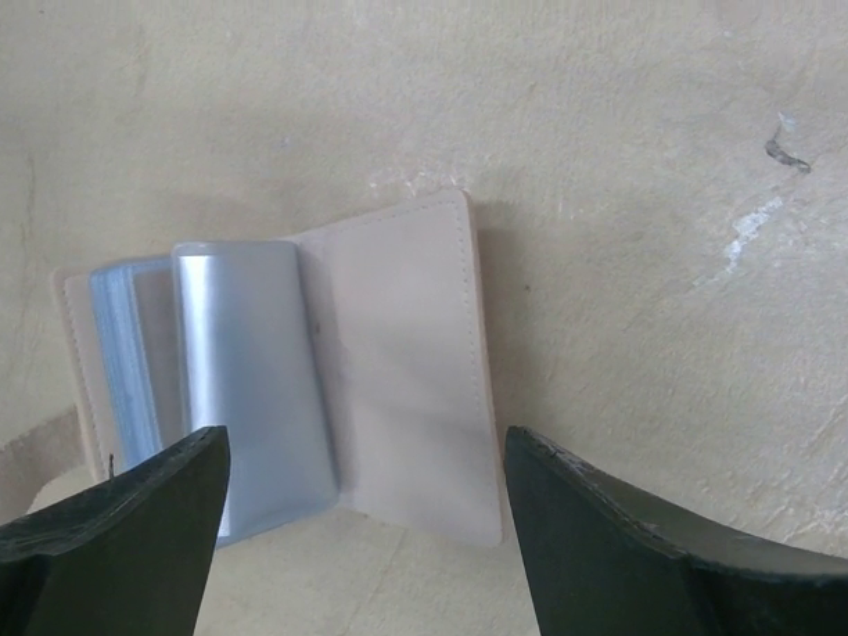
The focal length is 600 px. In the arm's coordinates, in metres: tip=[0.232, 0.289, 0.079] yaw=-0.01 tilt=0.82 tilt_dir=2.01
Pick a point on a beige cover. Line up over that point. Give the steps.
Beige cover: at (405, 360)
Where the gripper would land: (429, 410)
Offset right in the image: about -0.007 m
Offset up in the image: about 0.016 m
Image right, in the arm's axes = (cos(yaw), sin(yaw)) = (cos(-0.01), sin(-0.01)) = (1.000, -0.010)
Image up, in the arm's axes = (-sin(yaw), cos(yaw)) = (0.010, 1.000)
Move = offset right * image right + offset up * image up = -0.007 * (1.000, -0.010) + 0.016 * (0.010, 1.000) = (-0.007, 0.016) m
New position = tip + move = (0.232, 0.289) + (-0.007, 0.016) = (0.225, 0.305) m
Distance to move = sqrt((-0.007)^2 + 0.016^2) = 0.017 m
Lined up to begin with (within 0.02 m)? 0.017 < 0.02, so yes
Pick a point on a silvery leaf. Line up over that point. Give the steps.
Silvery leaf: at (243, 373)
Where the gripper would land: (429, 410)
Offset right in the image: about -0.050 m
Offset up in the image: about 0.012 m
Image right, in the arm's axes = (cos(yaw), sin(yaw)) = (cos(-0.01), sin(-0.01)) = (1.000, -0.010)
Image up, in the arm's axes = (-sin(yaw), cos(yaw)) = (0.010, 1.000)
Move = offset right * image right + offset up * image up = -0.050 * (1.000, -0.010) + 0.012 * (0.010, 1.000) = (-0.050, 0.013) m
New position = tip + move = (0.232, 0.289) + (-0.050, 0.013) = (0.182, 0.302) m
Distance to move = sqrt((-0.050)^2 + 0.013^2) = 0.052 m
Lined up to begin with (within 0.02 m)? 0.052 >= 0.02, so no
